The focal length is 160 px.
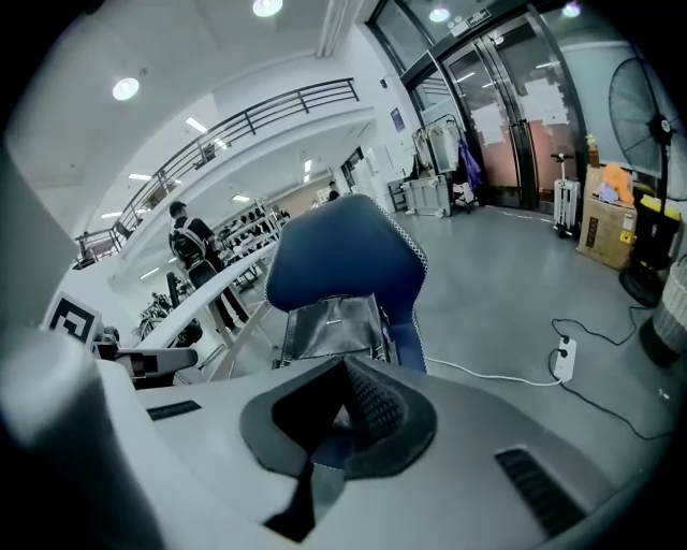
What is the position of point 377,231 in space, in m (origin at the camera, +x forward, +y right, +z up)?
(0.364, 0.077, 0.103)

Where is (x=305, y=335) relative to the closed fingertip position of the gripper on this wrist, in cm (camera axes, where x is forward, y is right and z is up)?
(25.1, -8.2, -8.5)

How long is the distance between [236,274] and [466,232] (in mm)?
2198

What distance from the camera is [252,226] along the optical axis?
3.34 metres

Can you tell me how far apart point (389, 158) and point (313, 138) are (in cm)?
177.7

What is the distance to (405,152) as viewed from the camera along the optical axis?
2.71 meters

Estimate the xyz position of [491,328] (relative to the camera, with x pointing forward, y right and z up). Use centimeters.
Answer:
(67.7, 79.5, -28.1)

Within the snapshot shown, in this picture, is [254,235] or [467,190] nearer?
[467,190]

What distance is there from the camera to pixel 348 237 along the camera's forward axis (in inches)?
15.51

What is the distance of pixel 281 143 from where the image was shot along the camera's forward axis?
2711 millimetres

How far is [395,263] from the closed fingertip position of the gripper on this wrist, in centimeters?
29.4

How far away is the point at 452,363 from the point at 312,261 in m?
0.79

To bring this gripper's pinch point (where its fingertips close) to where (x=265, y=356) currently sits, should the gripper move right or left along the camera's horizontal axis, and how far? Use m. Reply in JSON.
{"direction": "left", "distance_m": 0.645}

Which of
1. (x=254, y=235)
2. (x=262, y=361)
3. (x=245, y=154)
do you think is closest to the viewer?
(x=262, y=361)

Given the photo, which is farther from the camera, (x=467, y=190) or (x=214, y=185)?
(x=214, y=185)

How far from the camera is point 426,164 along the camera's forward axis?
2.47 metres

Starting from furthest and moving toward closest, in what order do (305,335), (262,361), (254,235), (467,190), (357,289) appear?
1. (254,235)
2. (467,190)
3. (262,361)
4. (357,289)
5. (305,335)

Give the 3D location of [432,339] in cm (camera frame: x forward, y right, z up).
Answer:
(80.2, 48.8, -35.3)

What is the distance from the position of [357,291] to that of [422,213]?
2.94m

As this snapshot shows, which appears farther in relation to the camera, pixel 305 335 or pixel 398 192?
pixel 398 192

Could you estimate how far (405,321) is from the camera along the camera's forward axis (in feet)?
1.48

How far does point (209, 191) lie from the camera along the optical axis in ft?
9.44

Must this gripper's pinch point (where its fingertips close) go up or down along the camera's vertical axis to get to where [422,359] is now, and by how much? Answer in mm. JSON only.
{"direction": "down", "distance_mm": 156}

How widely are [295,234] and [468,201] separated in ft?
8.85

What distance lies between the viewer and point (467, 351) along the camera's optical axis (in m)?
0.65

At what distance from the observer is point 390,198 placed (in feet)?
11.63

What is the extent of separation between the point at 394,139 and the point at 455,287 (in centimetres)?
344.2
